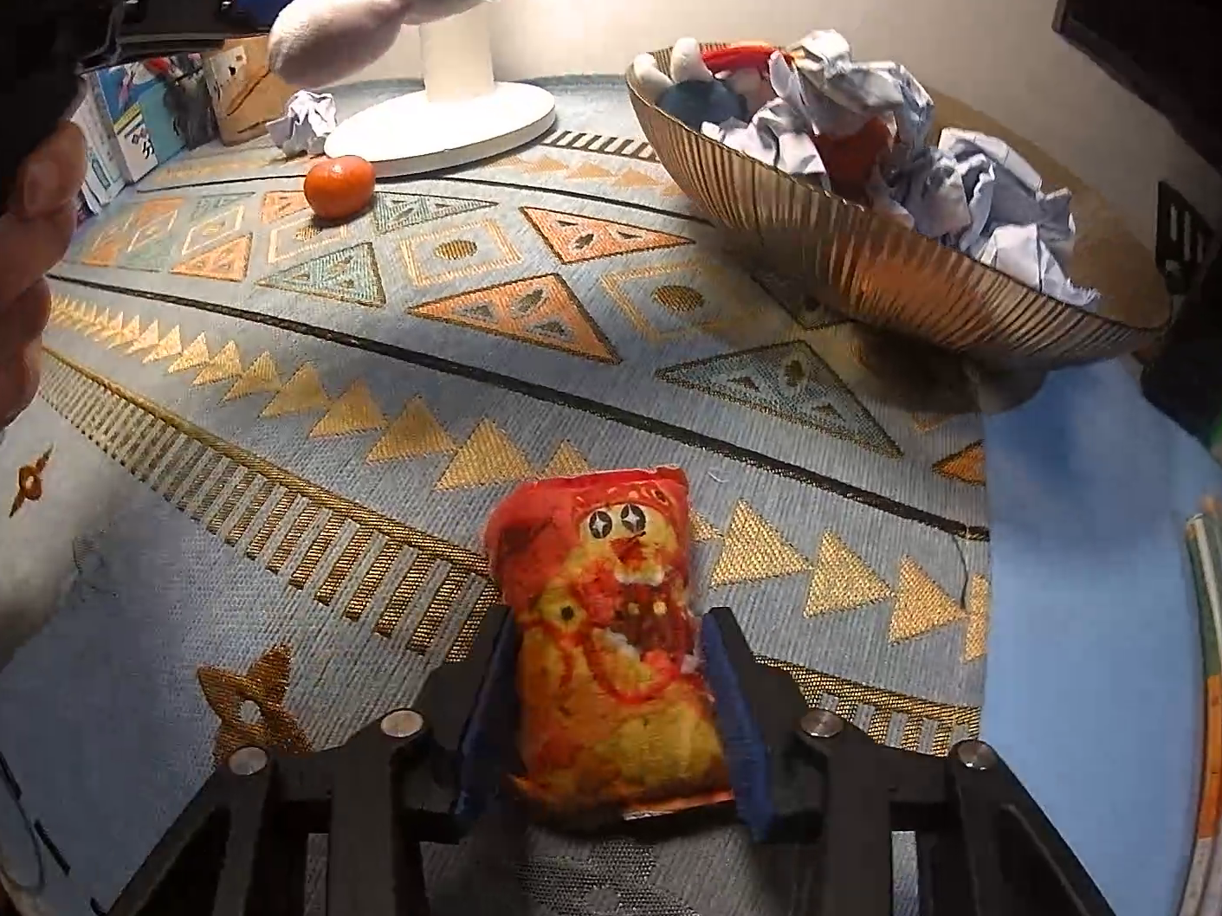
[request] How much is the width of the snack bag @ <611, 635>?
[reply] 3.8 cm or so.
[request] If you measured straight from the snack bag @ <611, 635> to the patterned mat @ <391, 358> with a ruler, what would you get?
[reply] Best guess: 13.1 cm.
